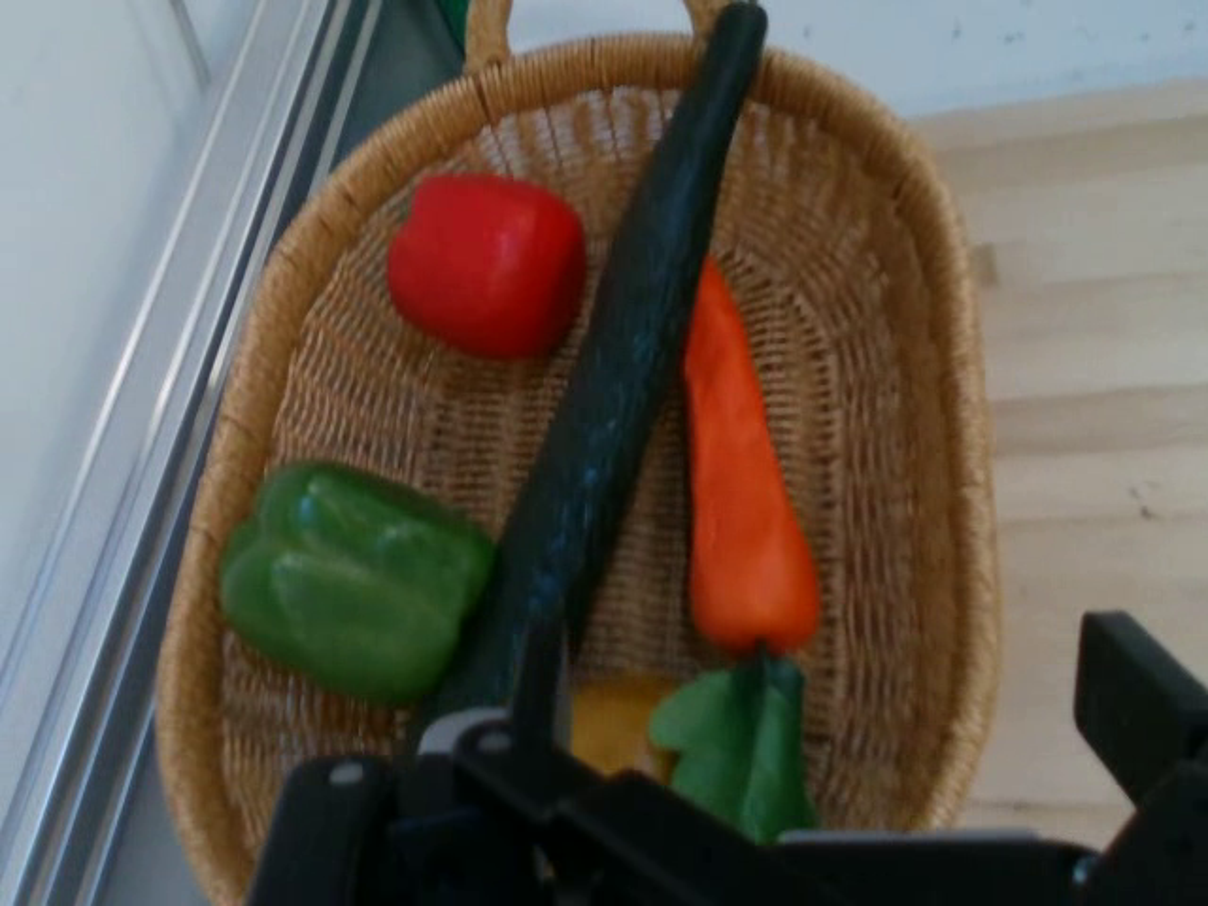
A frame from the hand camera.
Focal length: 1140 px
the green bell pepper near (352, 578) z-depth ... 36cm
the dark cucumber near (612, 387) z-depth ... 40cm
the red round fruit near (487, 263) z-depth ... 42cm
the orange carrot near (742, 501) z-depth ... 38cm
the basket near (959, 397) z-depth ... 34cm
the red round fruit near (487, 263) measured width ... 8cm
